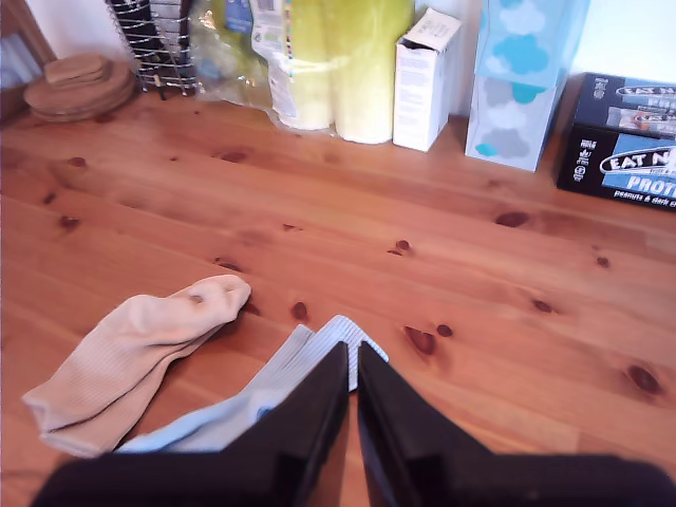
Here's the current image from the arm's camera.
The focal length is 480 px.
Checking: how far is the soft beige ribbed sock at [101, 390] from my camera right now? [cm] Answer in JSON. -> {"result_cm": 43.4}
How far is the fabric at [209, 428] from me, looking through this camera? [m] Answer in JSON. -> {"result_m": 0.375}
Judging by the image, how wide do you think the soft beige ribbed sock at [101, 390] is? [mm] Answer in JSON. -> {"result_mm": 82}
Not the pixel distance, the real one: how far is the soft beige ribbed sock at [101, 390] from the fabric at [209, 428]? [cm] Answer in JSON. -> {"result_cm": 12.8}
